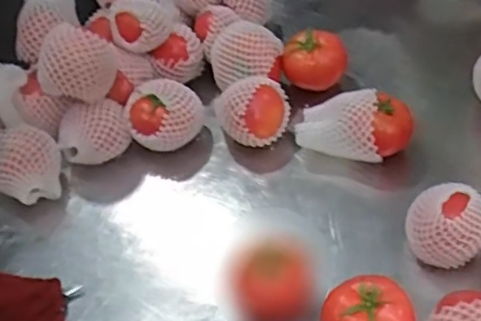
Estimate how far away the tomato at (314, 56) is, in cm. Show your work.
Opposite edges: (281, 60), (347, 60)
Physical span ≈ 9.0 cm
Span in the image = 347 - 281 = 66 px
Focal length ≈ 620 px
Depth = focal length × physical span / span in the image = 620 × 9.0 / 66 = 84.5 cm
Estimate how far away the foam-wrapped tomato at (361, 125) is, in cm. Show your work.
Opposite edges: (302, 111), (412, 134)
Physical span ≈ 13.6 cm
Span in the image = √((412 - 302)² + (134 - 111)²) = 112 px
Depth = focal length × physical span / span in the image = 620 × 13.6 / 112 = 75.3 cm
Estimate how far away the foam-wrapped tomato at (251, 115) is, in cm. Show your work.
Opposite edges: (214, 109), (290, 109)
Physical span ≈ 9.6 cm
Span in the image = 290 - 214 = 76 px
Depth = focal length × physical span / span in the image = 620 × 9.6 / 76 = 78.3 cm
